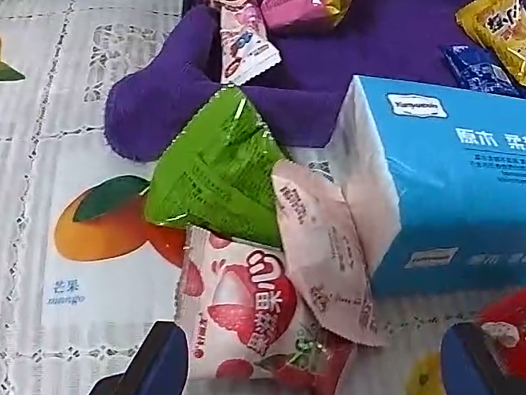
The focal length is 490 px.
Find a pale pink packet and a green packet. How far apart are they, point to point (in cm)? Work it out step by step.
Pale pink packet: pixel (324, 241), depth ≈ 18.6 cm
Green packet: pixel (220, 162), depth ≈ 19.4 cm
Gap in the image plane ≈ 5.2 cm
Depth gap = 19.4 - 18.6 = 0.8 cm
Total distance = sqrt(gap in the image plane^2 + depth gap^2) = sqrt(5.2^2 + 0.8^2) = 5.3 cm
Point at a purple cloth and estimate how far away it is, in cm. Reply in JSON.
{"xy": [379, 52], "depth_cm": 33.9}
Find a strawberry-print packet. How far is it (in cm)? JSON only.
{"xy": [248, 312], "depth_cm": 18.3}
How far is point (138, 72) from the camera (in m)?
0.226
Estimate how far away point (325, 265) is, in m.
0.183
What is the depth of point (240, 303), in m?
0.185
